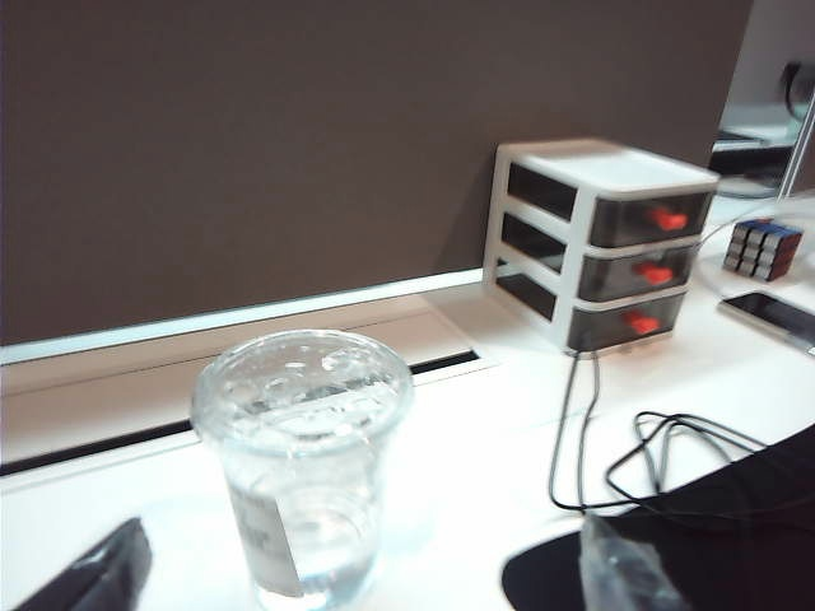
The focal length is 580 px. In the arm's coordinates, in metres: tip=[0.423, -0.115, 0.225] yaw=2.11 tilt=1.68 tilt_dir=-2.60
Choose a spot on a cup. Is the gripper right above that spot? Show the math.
Cup: pixel (303, 460)
Where the gripper would land: below the picture
Gap right in the picture ≈ -0.035 m
Gap up in the picture ≈ 0.109 m
Picture right, in the arm's axes = (cos(yaw), sin(yaw)) = (cos(2.11), sin(2.11)) = (-0.513, 0.858)
Picture up, in the arm's axes = (-sin(yaw), cos(yaw)) = (-0.858, -0.513)
Move = gap right × picture right + gap up × picture up = -0.035 × (-0.513, 0.858) + 0.109 × (-0.858, -0.513) = (-0.076, -0.086) m
Goal = tip + move = (0.423, -0.115) + (-0.076, -0.086) = (0.347, -0.201) m
Distance to move = √((-0.076)² + (-0.086)²) = 0.115 m
Lined up (within 0.02 m)? 0.115 ≥ 0.02, so no
